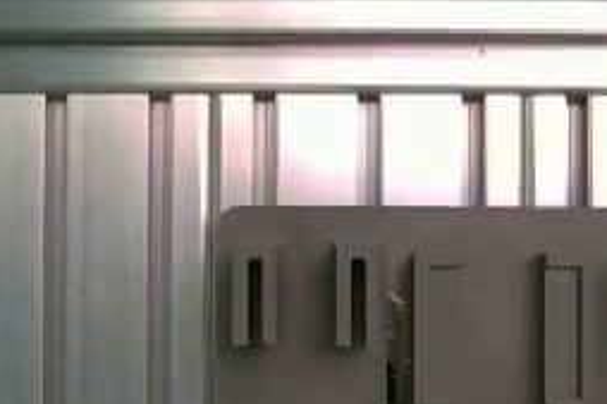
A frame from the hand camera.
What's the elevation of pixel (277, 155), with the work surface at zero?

around 0.0 centimeters

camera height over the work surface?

around 35.6 centimeters

